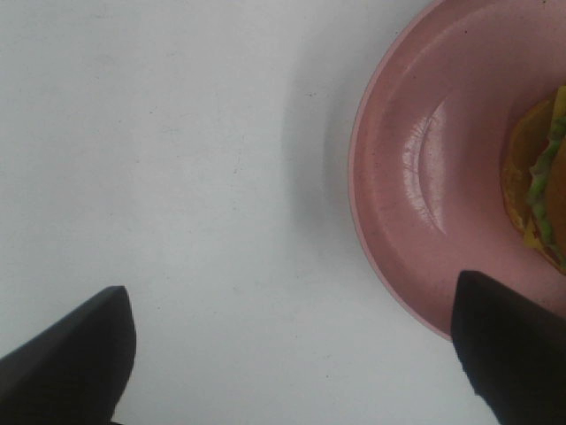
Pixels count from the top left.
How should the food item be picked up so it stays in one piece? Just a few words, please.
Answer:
Gently, gripping the sides together
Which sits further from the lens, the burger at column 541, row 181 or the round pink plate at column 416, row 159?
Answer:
The round pink plate, by depth.
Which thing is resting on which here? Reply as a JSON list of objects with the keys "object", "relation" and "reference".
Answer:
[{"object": "burger", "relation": "on", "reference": "pink plate"}, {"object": "pink plate", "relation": "on", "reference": "white surface"}]
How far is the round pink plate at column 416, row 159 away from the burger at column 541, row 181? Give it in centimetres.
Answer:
The distance is about 6.6 centimetres.
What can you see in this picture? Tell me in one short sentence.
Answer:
I can see part of a burger on a pink plate, a pale tabletop, and two dark gripper fingers.
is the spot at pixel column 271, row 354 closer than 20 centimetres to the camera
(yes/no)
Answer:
No
